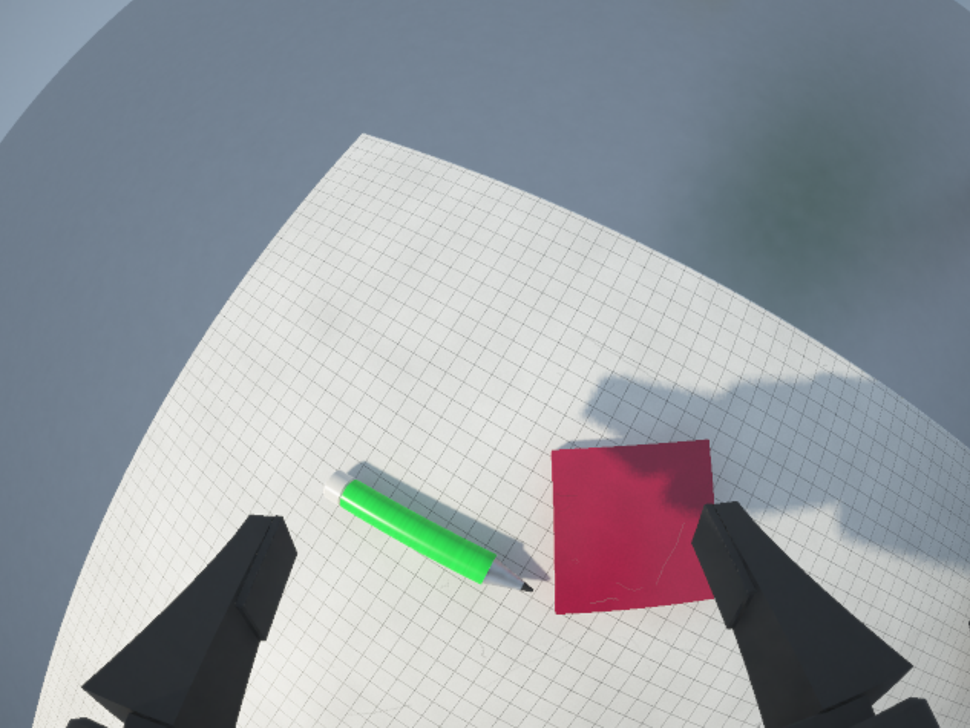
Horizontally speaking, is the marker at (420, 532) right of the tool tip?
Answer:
No.
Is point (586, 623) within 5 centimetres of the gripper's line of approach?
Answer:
No.
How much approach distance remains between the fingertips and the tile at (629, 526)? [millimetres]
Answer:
53
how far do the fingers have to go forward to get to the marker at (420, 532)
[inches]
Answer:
2.2
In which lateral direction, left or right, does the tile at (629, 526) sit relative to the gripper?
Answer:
right
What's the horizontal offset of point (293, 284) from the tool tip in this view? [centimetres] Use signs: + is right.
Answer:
-10.3
